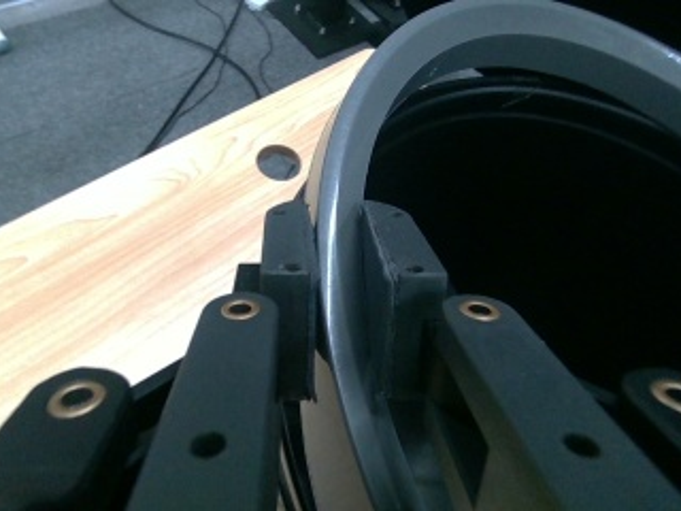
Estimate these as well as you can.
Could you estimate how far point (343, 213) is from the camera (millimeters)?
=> 103 mm
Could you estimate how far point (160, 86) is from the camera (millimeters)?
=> 1342 mm
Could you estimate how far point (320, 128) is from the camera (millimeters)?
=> 541 mm
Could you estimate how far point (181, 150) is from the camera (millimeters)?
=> 480 mm
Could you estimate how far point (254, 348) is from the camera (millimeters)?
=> 66 mm
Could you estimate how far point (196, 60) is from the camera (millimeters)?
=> 1427 mm
